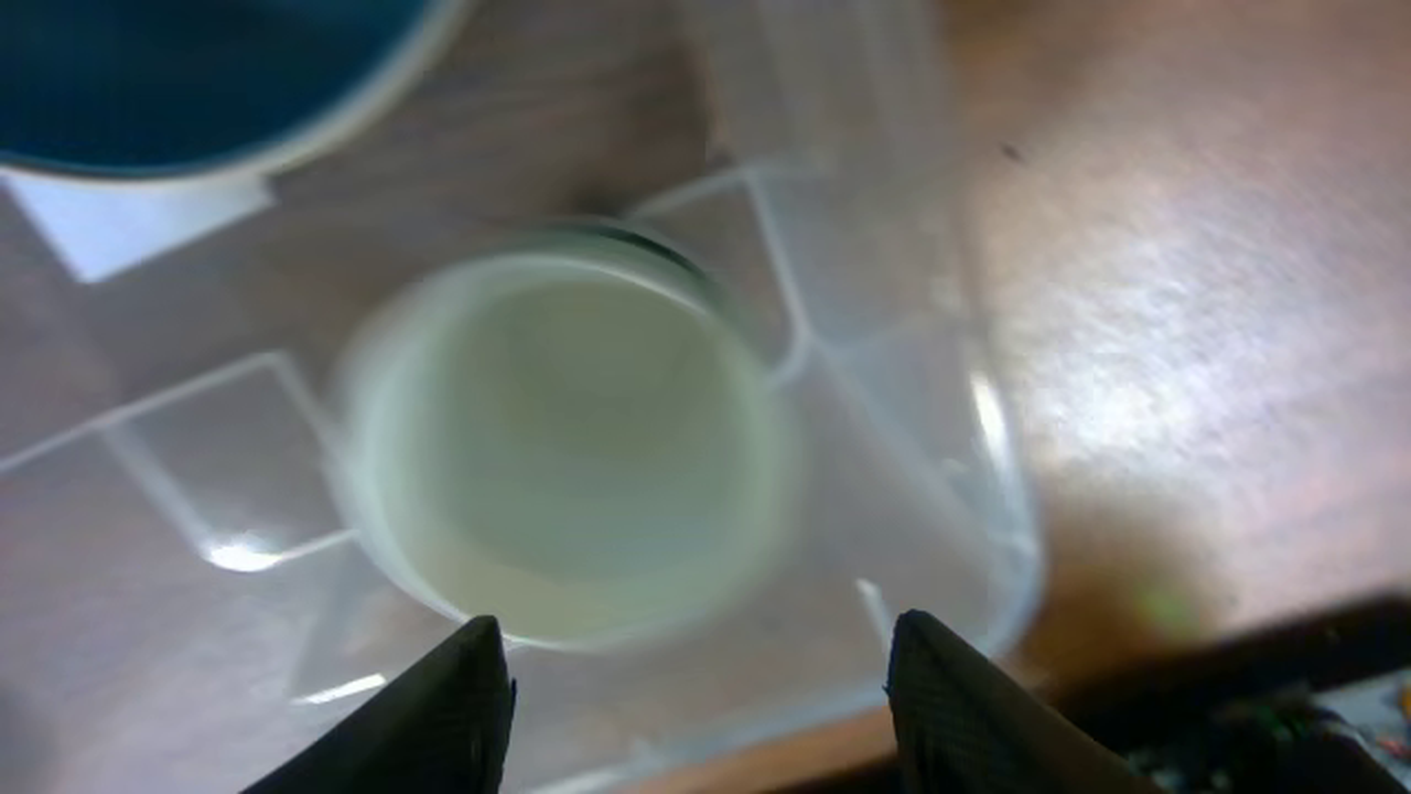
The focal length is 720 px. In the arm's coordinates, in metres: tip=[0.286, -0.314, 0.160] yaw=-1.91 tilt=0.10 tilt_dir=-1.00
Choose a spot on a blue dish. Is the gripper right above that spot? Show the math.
Blue dish: at (155, 87)
Where the gripper would land: (676, 319)
Offset right in the picture: about -0.139 m
Offset up in the picture: about 0.073 m
Picture right, in the arm's axes = (cos(yaw), sin(yaw)) = (cos(-1.91), sin(-1.91)) = (-0.333, -0.943)
Picture up, in the arm's axes = (-sin(yaw), cos(yaw)) = (0.943, -0.333)
Move = offset right * picture right + offset up * picture up = -0.139 * (-0.333, -0.943) + 0.073 * (0.943, -0.333) = (0.115, 0.107) m
Goal = tip + move = (0.286, -0.314) + (0.115, 0.107) = (0.401, -0.207) m
Distance to move = sqrt(0.115^2 + 0.107^2) = 0.157 m
Lined up (within 0.02 m)? 0.157 >= 0.02, so no
